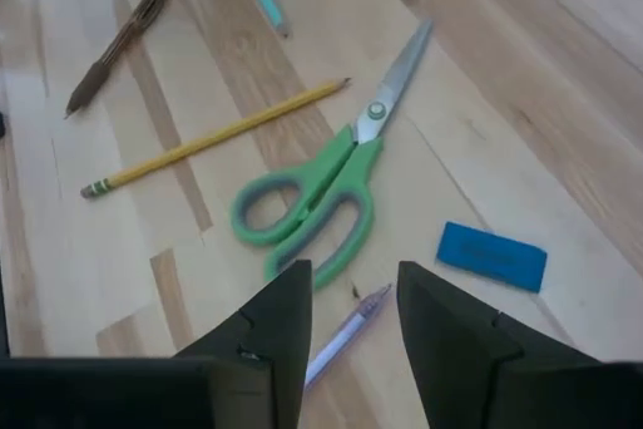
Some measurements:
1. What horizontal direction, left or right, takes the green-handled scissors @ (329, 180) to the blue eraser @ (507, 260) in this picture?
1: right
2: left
1
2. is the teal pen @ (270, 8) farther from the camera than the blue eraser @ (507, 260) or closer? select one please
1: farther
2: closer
1
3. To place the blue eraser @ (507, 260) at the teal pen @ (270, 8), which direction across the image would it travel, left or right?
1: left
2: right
1
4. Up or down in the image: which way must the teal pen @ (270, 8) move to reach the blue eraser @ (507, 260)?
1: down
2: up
1
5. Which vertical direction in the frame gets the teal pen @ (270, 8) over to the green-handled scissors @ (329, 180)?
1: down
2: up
1
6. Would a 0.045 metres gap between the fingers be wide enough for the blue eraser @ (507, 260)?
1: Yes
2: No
1
